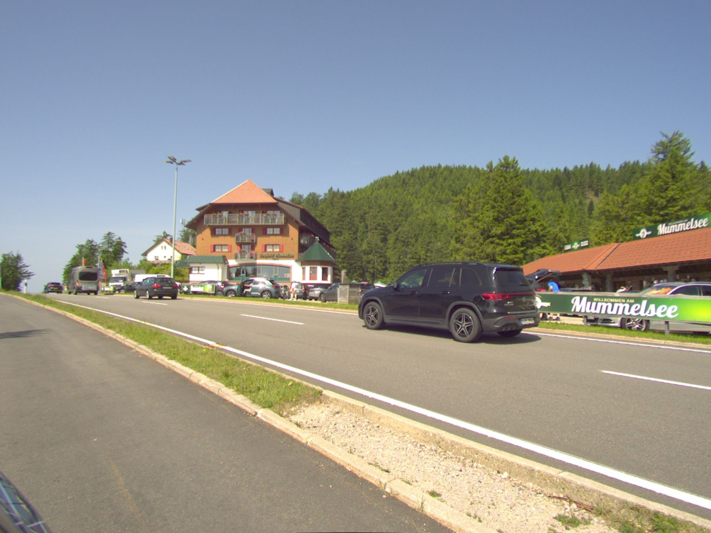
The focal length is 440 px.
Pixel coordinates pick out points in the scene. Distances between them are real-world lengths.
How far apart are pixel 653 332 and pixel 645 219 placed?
6100 centimetres

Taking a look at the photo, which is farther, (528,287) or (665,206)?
(665,206)

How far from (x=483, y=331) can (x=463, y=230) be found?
66923 millimetres

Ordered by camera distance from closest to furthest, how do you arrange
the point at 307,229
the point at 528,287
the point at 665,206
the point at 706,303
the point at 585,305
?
the point at 528,287 → the point at 706,303 → the point at 585,305 → the point at 665,206 → the point at 307,229

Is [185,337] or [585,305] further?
[585,305]

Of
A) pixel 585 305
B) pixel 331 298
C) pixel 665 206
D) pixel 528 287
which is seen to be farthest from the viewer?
pixel 665 206

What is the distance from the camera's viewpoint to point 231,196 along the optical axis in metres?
75.8

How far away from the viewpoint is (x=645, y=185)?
204 ft

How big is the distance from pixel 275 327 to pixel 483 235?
56.9 m

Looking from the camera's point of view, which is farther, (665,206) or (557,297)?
(665,206)

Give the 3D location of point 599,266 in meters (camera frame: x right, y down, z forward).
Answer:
(20.05, -0.02, 36.61)

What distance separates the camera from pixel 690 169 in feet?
191

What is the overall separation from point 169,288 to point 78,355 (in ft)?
64.8

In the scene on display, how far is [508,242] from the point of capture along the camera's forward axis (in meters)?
63.1

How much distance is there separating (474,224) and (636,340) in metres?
59.4

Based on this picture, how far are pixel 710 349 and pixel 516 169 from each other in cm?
6098

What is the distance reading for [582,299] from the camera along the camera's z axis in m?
11.4

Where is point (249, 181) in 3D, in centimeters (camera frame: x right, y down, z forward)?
(-1868, -1437, 7736)

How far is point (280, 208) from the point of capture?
74.2 metres

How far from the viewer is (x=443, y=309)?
31.4 feet

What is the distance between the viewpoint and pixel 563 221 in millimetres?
79821

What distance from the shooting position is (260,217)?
74.4m

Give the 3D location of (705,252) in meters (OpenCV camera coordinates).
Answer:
(20.92, -0.80, 26.78)
